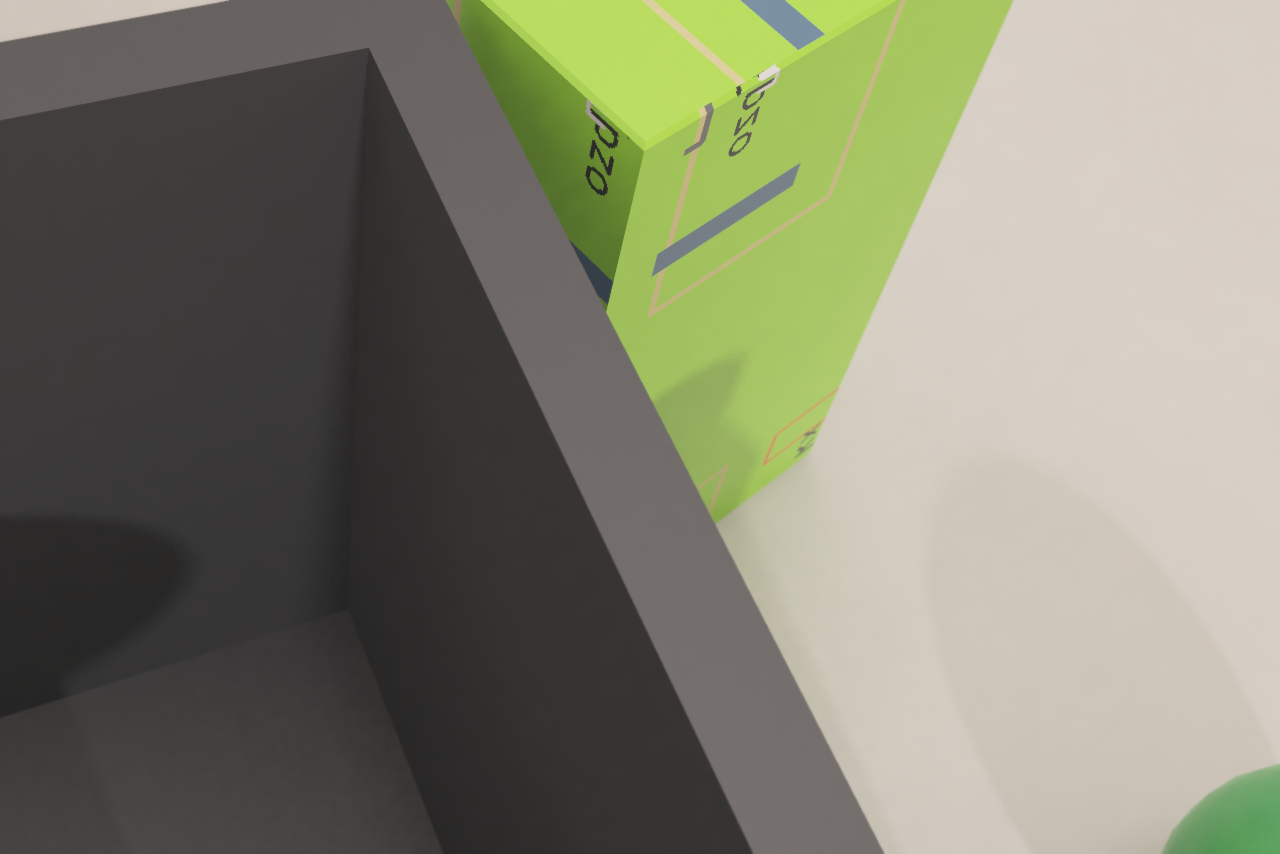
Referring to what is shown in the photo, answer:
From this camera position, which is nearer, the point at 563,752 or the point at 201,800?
the point at 563,752

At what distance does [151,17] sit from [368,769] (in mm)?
175

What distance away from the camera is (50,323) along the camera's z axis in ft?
0.83

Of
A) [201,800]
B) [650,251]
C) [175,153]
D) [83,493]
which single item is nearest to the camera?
[175,153]

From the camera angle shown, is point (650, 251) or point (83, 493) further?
point (83, 493)

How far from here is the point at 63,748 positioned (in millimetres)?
344

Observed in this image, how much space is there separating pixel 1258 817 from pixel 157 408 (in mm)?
211

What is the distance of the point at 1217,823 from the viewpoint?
326mm

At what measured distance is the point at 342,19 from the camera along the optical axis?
0.23m

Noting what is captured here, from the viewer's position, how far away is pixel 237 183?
0.24m

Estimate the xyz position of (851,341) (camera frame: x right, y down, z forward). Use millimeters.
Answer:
(46, -18, 372)

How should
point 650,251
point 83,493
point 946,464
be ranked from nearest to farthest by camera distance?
point 650,251 < point 83,493 < point 946,464

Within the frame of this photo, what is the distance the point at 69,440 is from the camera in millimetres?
278

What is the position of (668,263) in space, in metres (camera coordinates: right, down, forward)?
(0.004, -0.025, 0.268)

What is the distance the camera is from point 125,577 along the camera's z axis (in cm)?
32.1

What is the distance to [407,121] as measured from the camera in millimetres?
226

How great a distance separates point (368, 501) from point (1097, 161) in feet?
0.85

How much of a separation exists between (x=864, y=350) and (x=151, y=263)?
22.4cm

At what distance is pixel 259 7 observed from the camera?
23.3 cm

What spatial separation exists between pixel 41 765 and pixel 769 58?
0.674ft

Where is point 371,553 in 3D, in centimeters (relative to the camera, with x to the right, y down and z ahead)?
(-5.1, 2.4, 32.9)

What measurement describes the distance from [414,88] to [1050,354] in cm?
25.5

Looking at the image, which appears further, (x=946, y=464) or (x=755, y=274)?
(x=946, y=464)
